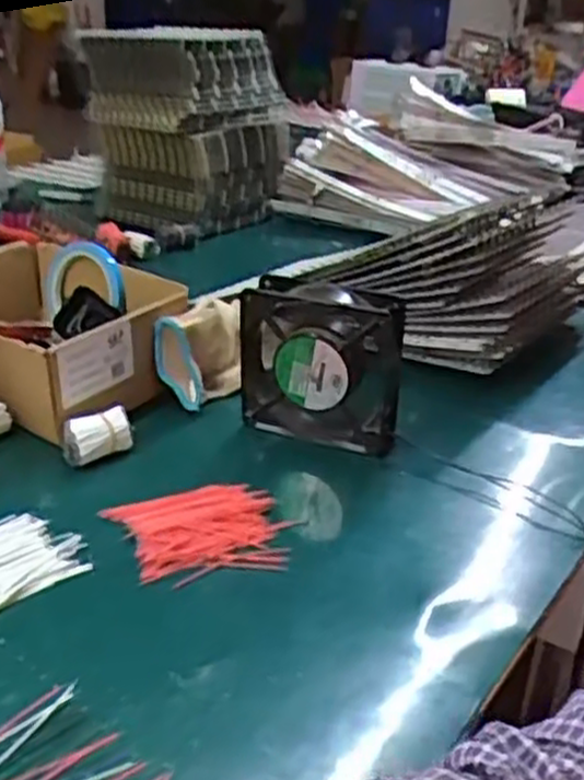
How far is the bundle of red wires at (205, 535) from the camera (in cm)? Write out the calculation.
Endpoints: (100, 513), (286, 564)
Actual span ~ 12.6 cm
Span in the image = sqrt((286 - 100)**2 + (564 - 513)**2) = 193 px
Focal length ~ 840 px
Depth = focal length * actual span / span in the image = 840 * 12.6 / 193 = 54.8 cm
